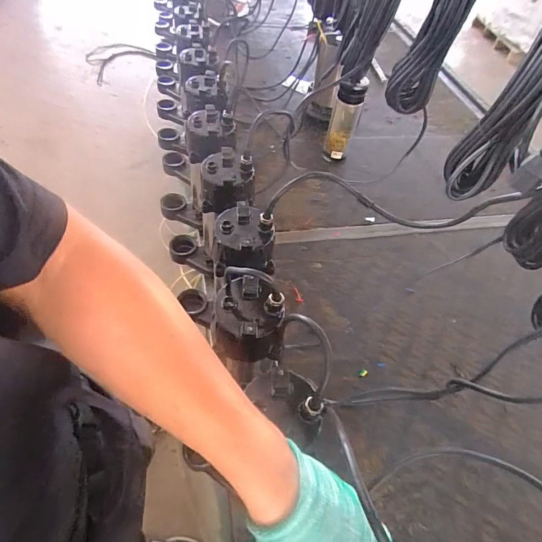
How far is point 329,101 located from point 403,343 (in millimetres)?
709

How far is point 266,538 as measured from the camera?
25.0 centimetres

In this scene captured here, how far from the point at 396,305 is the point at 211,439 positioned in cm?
56.1

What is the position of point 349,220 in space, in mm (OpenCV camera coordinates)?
(189, -120, 856)

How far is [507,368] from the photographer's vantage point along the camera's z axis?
0.69 meters

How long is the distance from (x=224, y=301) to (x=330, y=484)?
219 millimetres

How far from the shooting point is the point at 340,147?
3.133ft

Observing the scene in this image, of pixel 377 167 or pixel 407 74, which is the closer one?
pixel 407 74

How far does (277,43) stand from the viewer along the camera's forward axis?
1294 millimetres

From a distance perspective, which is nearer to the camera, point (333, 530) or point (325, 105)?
point (333, 530)

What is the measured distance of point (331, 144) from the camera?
3.152 ft

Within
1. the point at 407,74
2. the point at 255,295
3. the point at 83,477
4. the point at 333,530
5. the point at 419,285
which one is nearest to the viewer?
the point at 333,530

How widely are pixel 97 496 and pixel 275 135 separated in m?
0.93

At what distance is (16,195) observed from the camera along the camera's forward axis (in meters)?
0.23

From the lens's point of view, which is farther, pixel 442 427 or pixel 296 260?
pixel 296 260

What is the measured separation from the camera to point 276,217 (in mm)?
828

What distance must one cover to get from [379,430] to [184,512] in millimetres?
866

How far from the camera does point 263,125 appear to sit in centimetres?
104.5

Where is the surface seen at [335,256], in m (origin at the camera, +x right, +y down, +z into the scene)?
(0.143, -0.032, 0.787)

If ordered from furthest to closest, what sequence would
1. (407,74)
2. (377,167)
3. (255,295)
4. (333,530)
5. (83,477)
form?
(377,167), (407,74), (255,295), (83,477), (333,530)

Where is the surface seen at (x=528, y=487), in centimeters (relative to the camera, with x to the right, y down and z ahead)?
(39.9, 33.5, 55.2)

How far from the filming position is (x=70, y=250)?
0.844ft

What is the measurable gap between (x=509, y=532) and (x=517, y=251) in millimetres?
419
